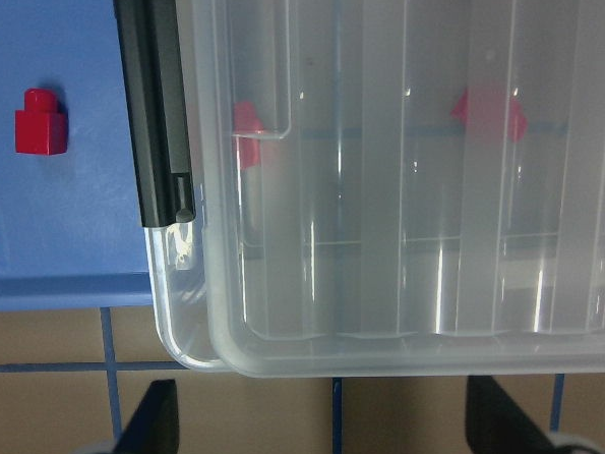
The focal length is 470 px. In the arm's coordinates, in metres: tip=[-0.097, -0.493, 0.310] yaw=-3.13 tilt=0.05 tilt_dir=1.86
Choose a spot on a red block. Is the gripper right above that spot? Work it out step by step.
Red block: pixel (41, 126)
Where the gripper would land: (292, 225)
Offset right in the picture ≈ -0.223 m
Offset up in the picture ≈ 0.101 m
Picture right, in the arm's axes = (cos(yaw), sin(yaw)) = (cos(-3.13), sin(-3.13)) = (-1.000, -0.012)
Picture up, in the arm's axes = (-sin(yaw), cos(yaw)) = (0.012, -1.000)
Move = offset right * picture right + offset up * picture up = -0.223 * (-1.000, -0.012) + 0.101 * (0.012, -1.000) = (0.224, -0.098) m
New position = tip + move = (-0.097, -0.493) + (0.224, -0.098) = (0.127, -0.591) m
Length of the move = sqrt(0.224^2 + (-0.098)^2) = 0.244 m
Lined up (within 0.02 m)? 0.244 >= 0.02, so no
